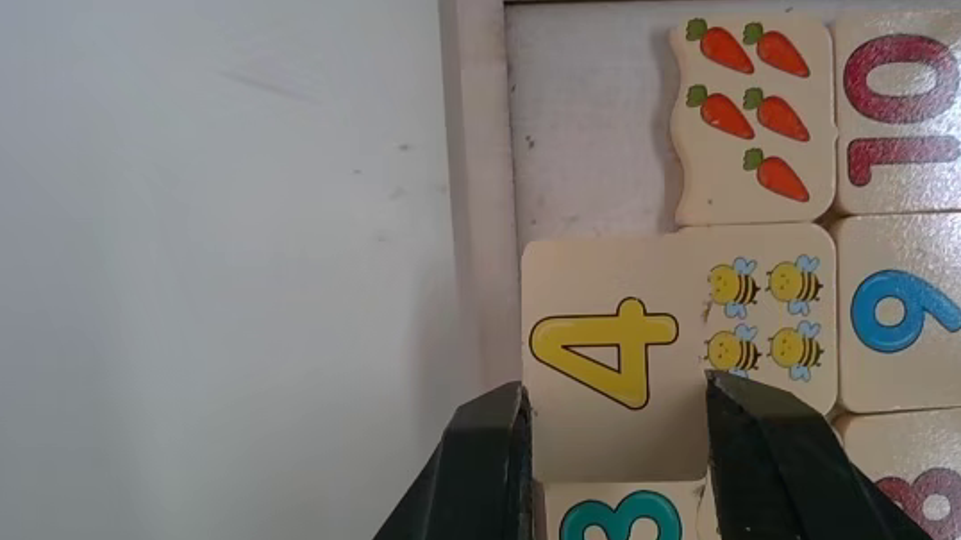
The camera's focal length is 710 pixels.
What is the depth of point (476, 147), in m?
0.12
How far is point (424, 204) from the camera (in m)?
0.12
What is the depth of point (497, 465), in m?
0.07
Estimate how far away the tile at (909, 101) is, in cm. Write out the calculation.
Real span ≈ 3.5 cm
Edge pixels: (908, 13), (912, 212)
Span in pixels = √((912 - 908)² + (212 - 13)²) = 199 px
Depth = focal length × real span / span in pixels = 710 × 3.5 / 199 = 12.5 cm
